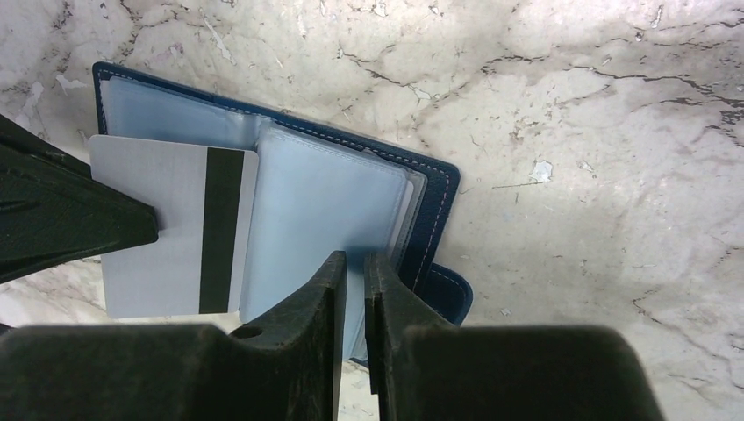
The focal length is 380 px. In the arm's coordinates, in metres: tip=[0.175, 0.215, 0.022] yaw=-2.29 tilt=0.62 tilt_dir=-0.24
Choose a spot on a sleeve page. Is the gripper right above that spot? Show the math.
Sleeve page: at (316, 210)
Where the gripper would land: (367, 247)
Gap right in the picture ≈ -0.016 m
Gap up in the picture ≈ 0.019 m
Picture right, in the arm's axes = (cos(yaw), sin(yaw)) = (cos(-2.29), sin(-2.29)) = (-0.659, -0.752)
Picture up, in the arm's axes = (-sin(yaw), cos(yaw)) = (0.752, -0.659)
Move = gap right × picture right + gap up × picture up = -0.016 × (-0.659, -0.752) + 0.019 × (0.752, -0.659) = (0.025, 0.000) m
New position = tip + move = (0.175, 0.215) + (0.025, 0.000) = (0.200, 0.215) m
Distance to move = √(0.025² + 0.000²) = 0.025 m
Lined up (within 0.02 m)? 0.025 ≥ 0.02, so no
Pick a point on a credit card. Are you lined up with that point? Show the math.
Credit card: at (167, 232)
Where the gripper would land: (367, 247)
Gap right in the picture ≈ -0.071 m
Gap up in the picture ≈ 0.011 m
Picture right, in the arm's axes = (cos(yaw), sin(yaw)) = (cos(-2.29), sin(-2.29)) = (-0.659, -0.752)
Picture up, in the arm's axes = (-sin(yaw), cos(yaw)) = (0.752, -0.659)
Move = gap right × picture right + gap up × picture up = -0.071 × (-0.659, -0.752) + 0.011 × (0.752, -0.659) = (0.055, 0.046) m
New position = tip + move = (0.175, 0.215) + (0.055, 0.046) = (0.230, 0.261) m
Distance to move = √(0.055² + 0.046²) = 0.072 m
Lined up (within 0.02 m)? 0.072 ≥ 0.02, so no
